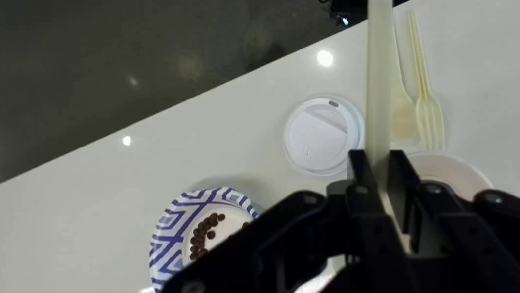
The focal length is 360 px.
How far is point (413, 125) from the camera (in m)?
0.357
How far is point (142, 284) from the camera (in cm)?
43.5
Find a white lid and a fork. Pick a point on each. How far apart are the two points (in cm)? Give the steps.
White lid: at (324, 124), depth: about 37.5 cm
Fork: at (430, 122), depth: about 35.0 cm
Difference in the image plane: about 10.1 cm
Depth difference = 37.5 - 35.0 = 2.5 cm
Total distance = sqrt(difference in the image plane^2 + depth difference^2) = sqrt(10.1^2 + 2.5^2) = 10.4 cm
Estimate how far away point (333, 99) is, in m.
0.379
